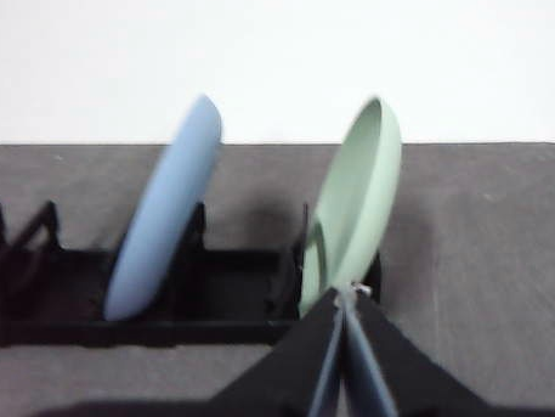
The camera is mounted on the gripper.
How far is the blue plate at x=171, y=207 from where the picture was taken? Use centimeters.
38 cm

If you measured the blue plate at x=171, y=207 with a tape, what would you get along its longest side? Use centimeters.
18 cm

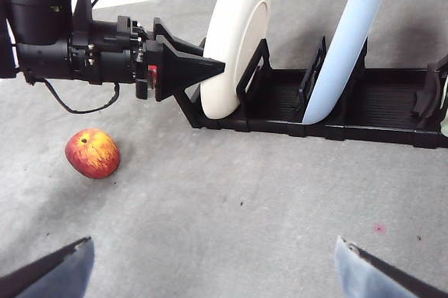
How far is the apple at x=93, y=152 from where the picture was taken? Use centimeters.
51 cm

